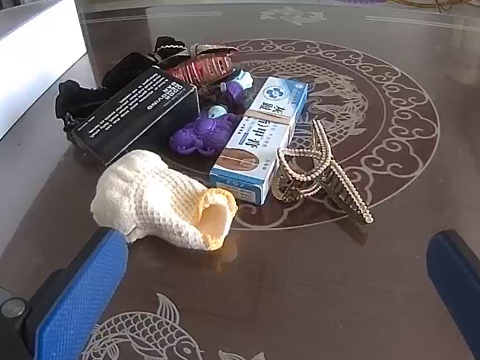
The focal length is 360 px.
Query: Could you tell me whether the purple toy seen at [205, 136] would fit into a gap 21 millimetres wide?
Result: no
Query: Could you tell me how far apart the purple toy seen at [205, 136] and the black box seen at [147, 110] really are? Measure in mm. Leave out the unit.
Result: 56
